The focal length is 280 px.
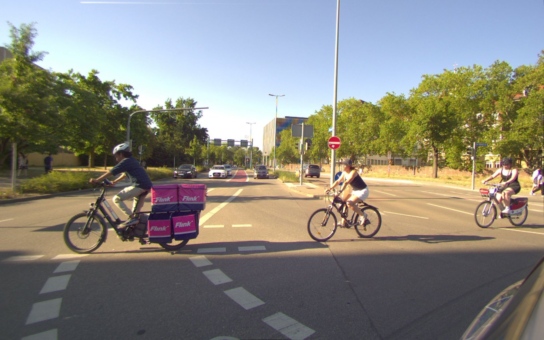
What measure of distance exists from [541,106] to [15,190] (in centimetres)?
5216

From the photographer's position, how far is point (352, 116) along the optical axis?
7046 cm

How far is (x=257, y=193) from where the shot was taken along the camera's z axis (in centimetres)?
1453

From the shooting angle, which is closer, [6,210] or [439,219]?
[439,219]

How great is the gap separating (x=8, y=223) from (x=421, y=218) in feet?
35.2

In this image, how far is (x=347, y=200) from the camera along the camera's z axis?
18.8ft

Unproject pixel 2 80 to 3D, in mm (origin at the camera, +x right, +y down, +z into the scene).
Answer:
(-10445, -3249, 11028)

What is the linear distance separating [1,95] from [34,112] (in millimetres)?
1139

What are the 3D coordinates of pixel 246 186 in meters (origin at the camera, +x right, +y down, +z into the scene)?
(-1.44, 1.29, 18.95)

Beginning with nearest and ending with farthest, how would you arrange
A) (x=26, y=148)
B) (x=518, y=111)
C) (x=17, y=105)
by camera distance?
(x=17, y=105) → (x=26, y=148) → (x=518, y=111)

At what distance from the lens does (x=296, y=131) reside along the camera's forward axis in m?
21.3

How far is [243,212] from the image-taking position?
881cm

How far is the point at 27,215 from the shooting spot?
314 inches

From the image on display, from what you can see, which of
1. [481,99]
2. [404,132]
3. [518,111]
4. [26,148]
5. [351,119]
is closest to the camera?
[26,148]

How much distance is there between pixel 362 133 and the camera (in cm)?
5925

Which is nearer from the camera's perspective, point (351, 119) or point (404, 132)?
point (404, 132)

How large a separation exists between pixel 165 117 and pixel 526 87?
74236 mm

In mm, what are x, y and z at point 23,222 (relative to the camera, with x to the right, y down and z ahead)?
(-6165, 1345, 7094)

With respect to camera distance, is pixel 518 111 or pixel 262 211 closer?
pixel 262 211

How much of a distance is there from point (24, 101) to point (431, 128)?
120 ft

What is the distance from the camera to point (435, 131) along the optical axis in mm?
34269

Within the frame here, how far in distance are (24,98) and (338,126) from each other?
200 feet

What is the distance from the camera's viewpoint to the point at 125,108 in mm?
38319
